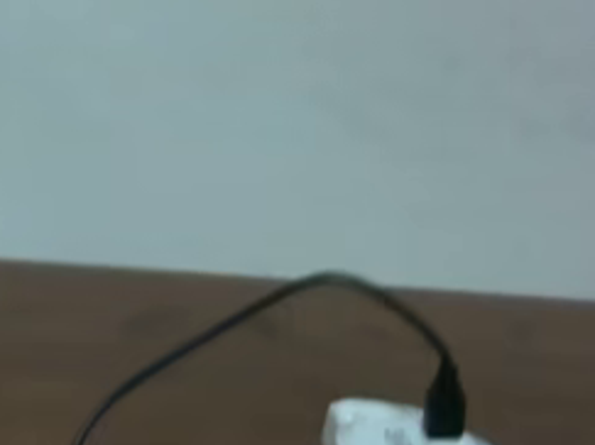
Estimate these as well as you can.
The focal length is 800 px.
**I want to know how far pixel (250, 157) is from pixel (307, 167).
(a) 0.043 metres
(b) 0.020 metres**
a

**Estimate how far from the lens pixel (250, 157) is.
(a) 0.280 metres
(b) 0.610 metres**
b

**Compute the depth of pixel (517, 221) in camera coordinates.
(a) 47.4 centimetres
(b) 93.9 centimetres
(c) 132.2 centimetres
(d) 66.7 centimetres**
d

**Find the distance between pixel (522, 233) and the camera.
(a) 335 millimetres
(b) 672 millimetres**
b

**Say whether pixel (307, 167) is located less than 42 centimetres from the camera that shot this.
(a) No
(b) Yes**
a

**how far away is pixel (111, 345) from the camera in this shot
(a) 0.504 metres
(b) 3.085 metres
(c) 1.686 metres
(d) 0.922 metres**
a

